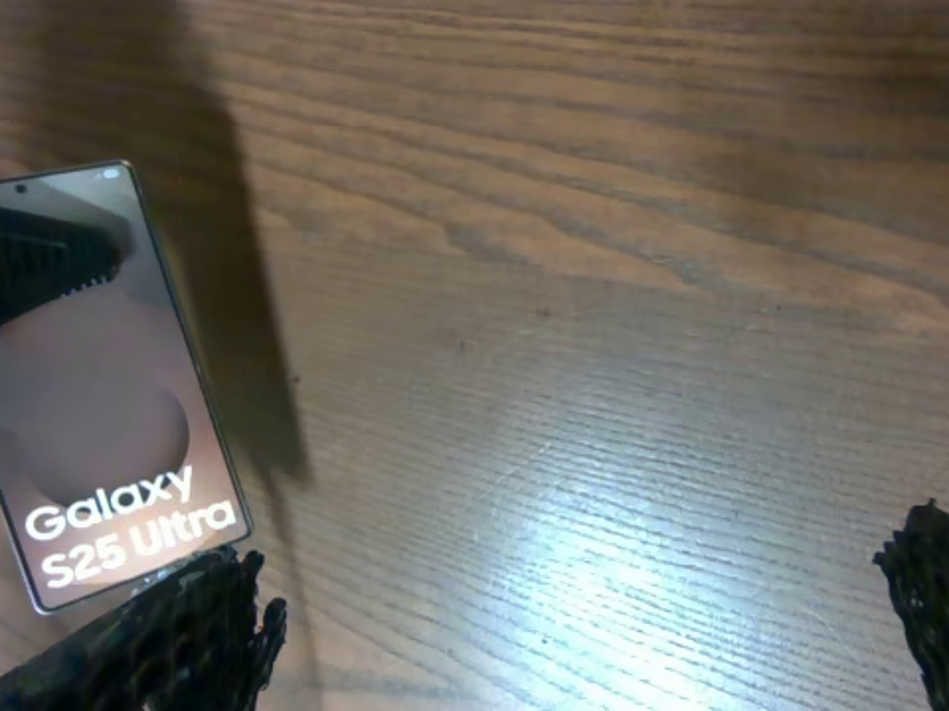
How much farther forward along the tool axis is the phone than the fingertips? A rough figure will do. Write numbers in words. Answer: Fifteen centimetres
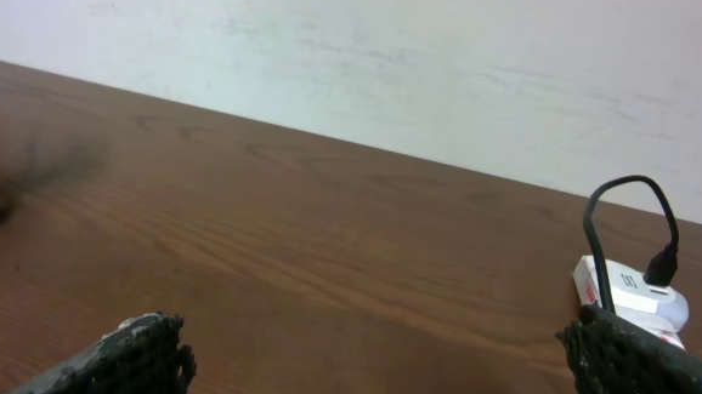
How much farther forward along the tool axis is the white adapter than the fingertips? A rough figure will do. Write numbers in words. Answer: Eighteen centimetres
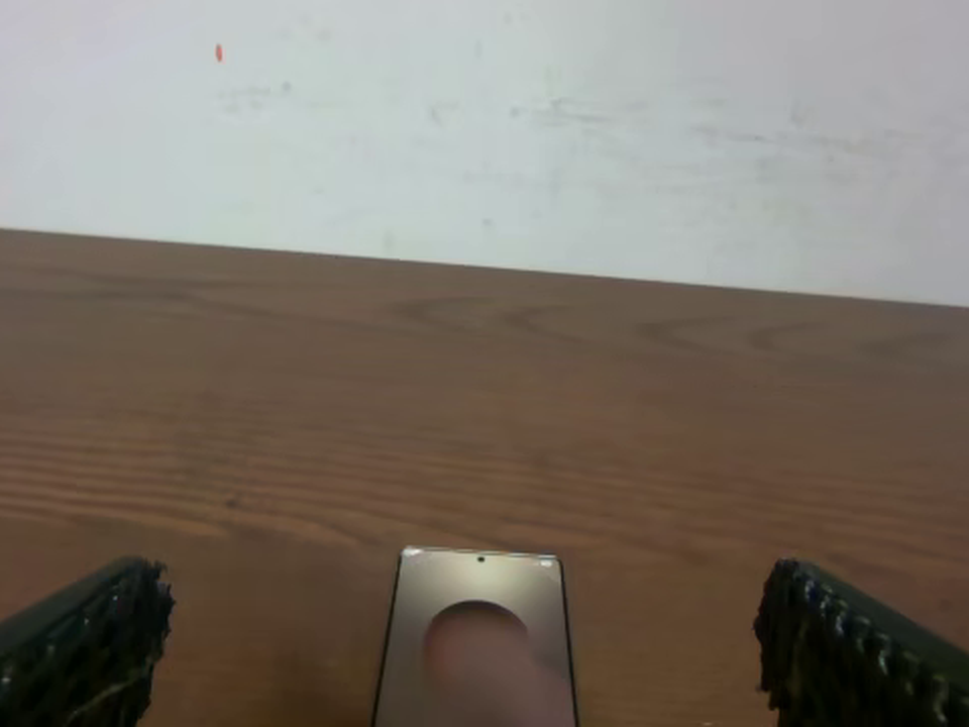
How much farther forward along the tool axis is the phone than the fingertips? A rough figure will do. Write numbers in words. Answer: Twelve centimetres
